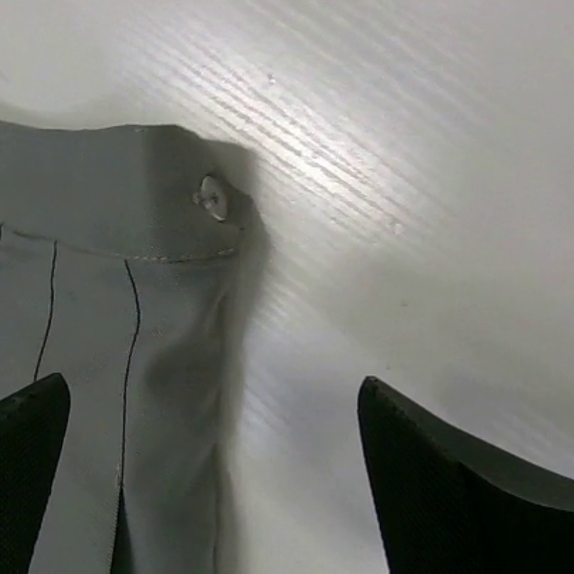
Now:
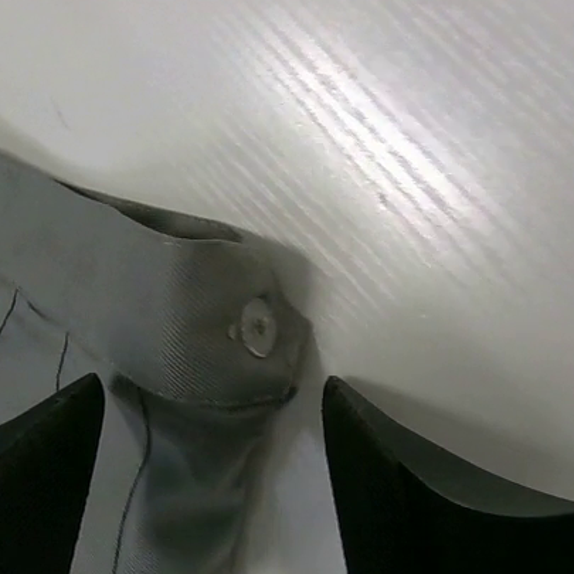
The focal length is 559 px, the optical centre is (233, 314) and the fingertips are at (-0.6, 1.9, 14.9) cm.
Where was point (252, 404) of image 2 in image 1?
[219, 256]
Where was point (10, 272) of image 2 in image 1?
out of view
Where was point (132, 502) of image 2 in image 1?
[131, 365]
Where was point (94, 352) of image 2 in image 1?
[81, 247]
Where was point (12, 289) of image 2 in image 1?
out of view
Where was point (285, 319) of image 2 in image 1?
[232, 194]
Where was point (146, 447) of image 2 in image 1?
[137, 317]
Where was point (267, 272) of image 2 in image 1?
[213, 158]
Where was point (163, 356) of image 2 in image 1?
[142, 227]
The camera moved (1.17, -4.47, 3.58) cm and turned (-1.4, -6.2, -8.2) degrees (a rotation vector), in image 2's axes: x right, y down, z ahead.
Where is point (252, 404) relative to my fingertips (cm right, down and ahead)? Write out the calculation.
In image 1: (219, 256)
Lens distortion: small
Corrected for the turn = (219, 256) rotated by (1.4, 6.2, 8.2) degrees = (289, 245)
Disparity in y = 245 - 404 = -159 px
Pixels from centre = 245 - 314 = -69 px
Depth = (focal length · move down - pixels from centre · move ahead) / disparity = (559 · (-4.47) - (-69) · 3.58) / (-159) = (-2498.73 - (-247.02)) / (-159) = -2251.71 / (-159) = 14.2 cm
Right of the camera = (x - centre x) · depth / focal length = (252 - 233) · 14.2 / 559 = 0.5 cm
Down from the camera = (y - centre y) · depth / focal length = (404 - 314) · 14.2 / 559 = 2.3 cm
From the fingertips = (right, down, depth) - fingertips = (0.5, 2.3, 14.2) - (-0.6, 1.9, 14.9) = (1.1, 0.4, -0.7) cm
Is that point where the fingertips would close? yes
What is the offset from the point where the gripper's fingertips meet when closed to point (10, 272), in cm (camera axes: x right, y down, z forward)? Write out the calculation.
In image 1: out of view, so can't triangulate
Estimated depth ≈ 18.6 cm
Right of the camera = (x - centre x) · depth / focal length = (10 - 233) · 18.6 / 559 = -7.4 cm
Down from the camera = (y - centre y) · depth / focal length = (272 - 314) · 18.6 / 559 = -1.4 cm
From the fingertips = (right, down, depth) - fingertips = (-7.4, -1.4, 18.6) - (-0.6, 1.9, 14.9) = (-6.8, -3.3, 3.7) cm
Is that point where the fingertips would close? no
